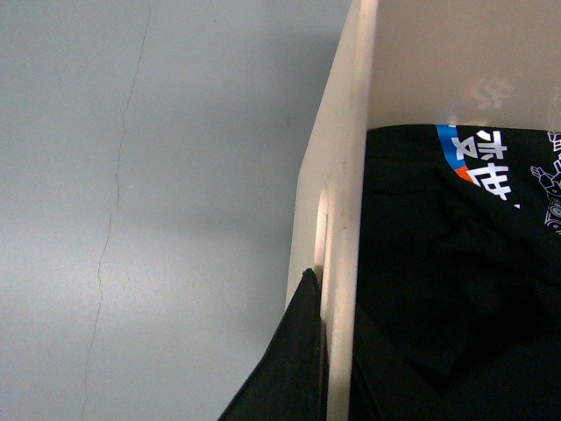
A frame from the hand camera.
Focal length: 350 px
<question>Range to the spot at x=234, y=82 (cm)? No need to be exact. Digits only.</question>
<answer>31</answer>
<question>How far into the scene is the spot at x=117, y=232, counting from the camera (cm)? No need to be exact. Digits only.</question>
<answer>30</answer>
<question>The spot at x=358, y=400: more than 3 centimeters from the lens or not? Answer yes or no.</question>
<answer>Yes</answer>
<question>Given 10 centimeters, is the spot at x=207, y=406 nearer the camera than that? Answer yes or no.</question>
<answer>No</answer>
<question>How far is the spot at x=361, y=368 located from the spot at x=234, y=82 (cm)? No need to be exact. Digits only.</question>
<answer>29</answer>
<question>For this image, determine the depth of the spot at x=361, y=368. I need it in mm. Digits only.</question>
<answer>64</answer>
